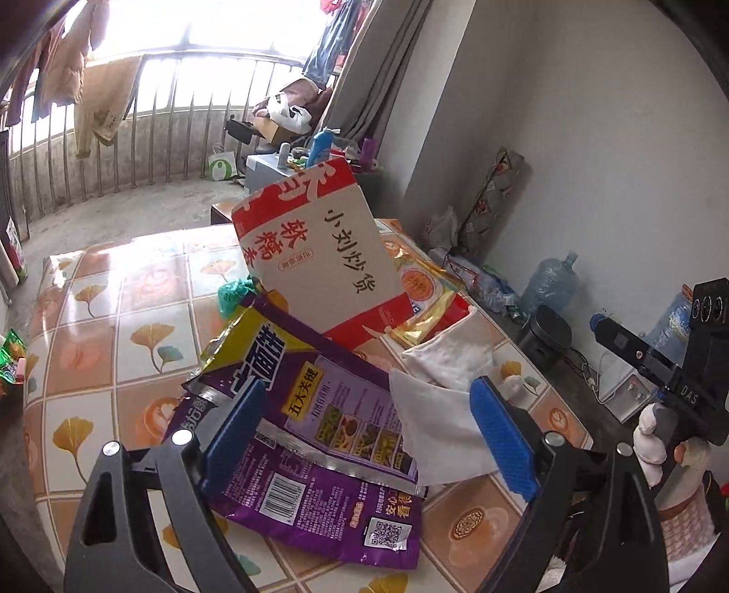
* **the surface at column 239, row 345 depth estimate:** 204 mm
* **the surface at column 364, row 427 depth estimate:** 219 mm
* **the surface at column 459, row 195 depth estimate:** 1551 mm
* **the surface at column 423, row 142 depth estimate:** 1130 mm
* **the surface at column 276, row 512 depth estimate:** 145 mm
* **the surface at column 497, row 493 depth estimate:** 192 mm
